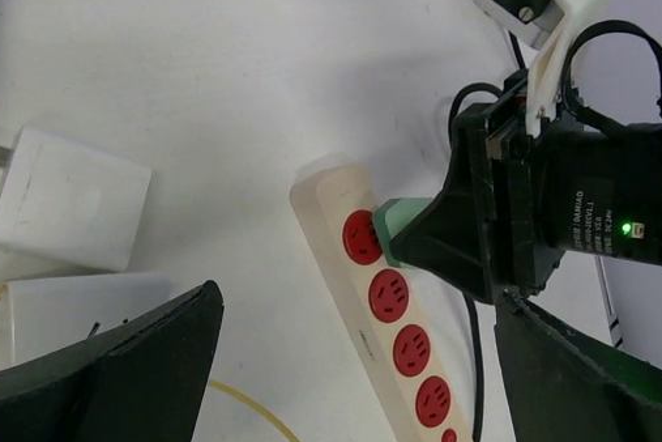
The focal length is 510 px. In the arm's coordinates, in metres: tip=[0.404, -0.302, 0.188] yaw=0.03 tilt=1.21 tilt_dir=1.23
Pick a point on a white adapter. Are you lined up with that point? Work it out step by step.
White adapter: at (69, 202)
Spot straight below the gripper: (148, 310)
Offset right in the picture ≈ -0.050 m
Offset up in the picture ≈ 0.046 m
Picture right, in the arm's axes = (cos(yaw), sin(yaw)) = (cos(0.03), sin(0.03)) = (1.000, 0.030)
Picture up, in the arm's axes = (-sin(yaw), cos(yaw)) = (-0.030, 1.000)
Move = offset right × picture right + offset up × picture up = -0.050 × (1.000, 0.030) + 0.046 × (-0.030, 1.000) = (-0.051, 0.044) m
New position = tip + move = (0.404, -0.302) + (-0.051, 0.044) = (0.353, -0.258) m
Distance to move = √((-0.051)² + 0.044²) = 0.067 m
Lined up (within 0.02 m)? 0.067 ≥ 0.02, so no
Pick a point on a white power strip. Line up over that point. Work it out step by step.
White power strip: at (333, 203)
Spot straight below the gripper: (148, 310)
Offset right in the picture ≈ 0.098 m
Offset up in the picture ≈ 0.071 m
Picture right, in the arm's axes = (cos(yaw), sin(yaw)) = (cos(0.03), sin(0.03)) = (1.000, 0.030)
Picture up, in the arm's axes = (-sin(yaw), cos(yaw)) = (-0.030, 1.000)
Move = offset right × picture right + offset up × picture up = 0.098 × (1.000, 0.030) + 0.071 × (-0.030, 1.000) = (0.096, 0.074) m
New position = tip + move = (0.404, -0.302) + (0.096, 0.074) = (0.500, -0.228) m
Distance to move = √(0.096² + 0.074²) = 0.121 m
Lined up to begin with (within 0.02 m)? 0.121 ≥ 0.02, so no
